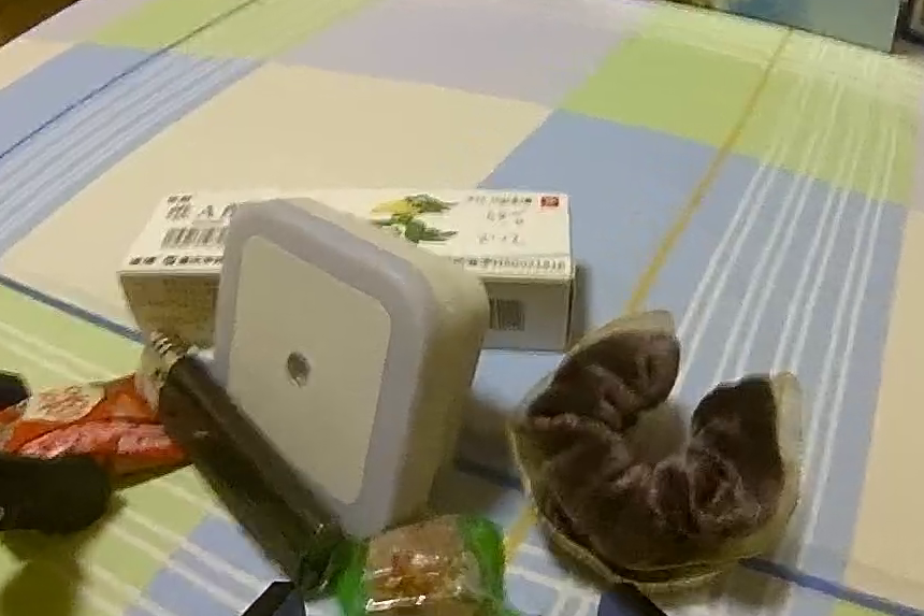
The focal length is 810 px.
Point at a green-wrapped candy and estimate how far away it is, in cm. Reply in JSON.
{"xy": [420, 578], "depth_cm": 16.1}
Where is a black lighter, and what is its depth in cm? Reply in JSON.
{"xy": [248, 460], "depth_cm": 18.0}
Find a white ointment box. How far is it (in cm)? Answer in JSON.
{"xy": [517, 267], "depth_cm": 20.3}
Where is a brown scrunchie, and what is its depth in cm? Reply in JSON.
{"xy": [661, 472], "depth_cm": 15.5}
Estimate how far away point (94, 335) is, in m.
0.234
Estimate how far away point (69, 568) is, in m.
0.179
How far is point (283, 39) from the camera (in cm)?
37.8
